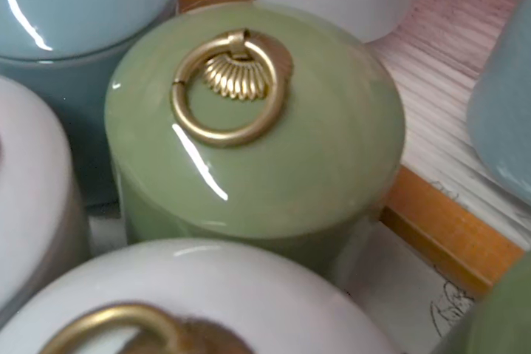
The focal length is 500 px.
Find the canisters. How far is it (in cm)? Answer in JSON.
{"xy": [255, 156], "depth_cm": 10.4}
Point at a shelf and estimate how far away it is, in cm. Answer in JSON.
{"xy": [447, 231], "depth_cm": 16.6}
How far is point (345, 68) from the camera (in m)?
0.12
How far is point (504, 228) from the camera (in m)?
0.19
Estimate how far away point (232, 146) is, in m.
0.10
